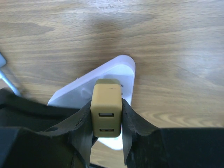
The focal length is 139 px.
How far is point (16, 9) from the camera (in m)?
0.191
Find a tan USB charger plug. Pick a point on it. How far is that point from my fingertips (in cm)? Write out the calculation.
Where the fingertips would meet: at (107, 103), depth: about 14.9 cm
Tan USB charger plug: at (107, 111), depth: about 11.4 cm
Forward = object depth - fingertip depth = 11.4 - 14.9 = -3.5 cm
Right of the fingertips: about 0.1 cm
Down from the fingertips: about 0.2 cm
Total distance = sqrt(forward^2 + right^2 + down^2) = sqrt((-3.5)^2 + 0.1^2 + 0.2^2) = 3.5 cm
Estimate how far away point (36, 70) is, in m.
0.239
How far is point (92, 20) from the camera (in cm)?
16.5
